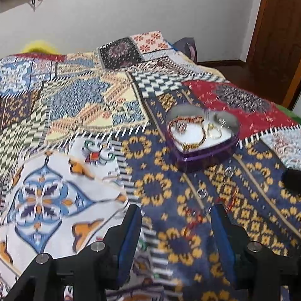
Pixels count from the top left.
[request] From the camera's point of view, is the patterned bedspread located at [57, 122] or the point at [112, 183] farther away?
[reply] The patterned bedspread located at [57, 122].
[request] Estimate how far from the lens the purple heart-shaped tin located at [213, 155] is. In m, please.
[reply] Approx. 0.212 meters.
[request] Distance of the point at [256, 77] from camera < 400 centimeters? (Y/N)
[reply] Y.
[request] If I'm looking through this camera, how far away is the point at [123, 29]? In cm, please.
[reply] Approx. 125.5 centimeters.
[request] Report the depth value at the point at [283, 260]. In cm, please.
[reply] Approx. 5.9 centimeters.
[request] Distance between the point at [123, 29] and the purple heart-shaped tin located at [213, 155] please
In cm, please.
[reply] Approx. 142.3 centimeters.
